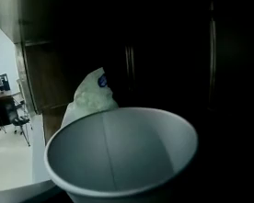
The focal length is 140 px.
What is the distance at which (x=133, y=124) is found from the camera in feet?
0.314

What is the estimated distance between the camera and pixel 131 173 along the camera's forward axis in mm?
96

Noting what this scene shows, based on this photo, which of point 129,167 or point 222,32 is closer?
point 129,167

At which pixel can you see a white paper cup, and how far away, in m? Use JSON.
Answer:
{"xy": [120, 168], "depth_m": 0.096}

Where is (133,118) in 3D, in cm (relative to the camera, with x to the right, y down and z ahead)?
(0.5, 1.2, 9.6)

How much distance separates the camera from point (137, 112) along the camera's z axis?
0.095 metres

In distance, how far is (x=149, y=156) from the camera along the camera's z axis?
0.094 m

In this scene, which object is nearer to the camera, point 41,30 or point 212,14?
point 212,14

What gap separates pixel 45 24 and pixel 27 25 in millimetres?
55

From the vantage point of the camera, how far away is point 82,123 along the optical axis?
0.292ft

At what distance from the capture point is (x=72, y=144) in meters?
0.080

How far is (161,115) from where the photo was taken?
0.087 meters

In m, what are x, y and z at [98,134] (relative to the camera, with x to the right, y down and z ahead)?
(-0.020, 0.023, 0.094)

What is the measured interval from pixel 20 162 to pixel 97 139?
5.835ft

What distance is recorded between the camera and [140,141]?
9.5 cm

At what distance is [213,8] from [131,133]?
1.125 feet

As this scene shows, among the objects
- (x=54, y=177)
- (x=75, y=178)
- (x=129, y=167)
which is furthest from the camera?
(x=129, y=167)

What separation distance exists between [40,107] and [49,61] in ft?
0.514
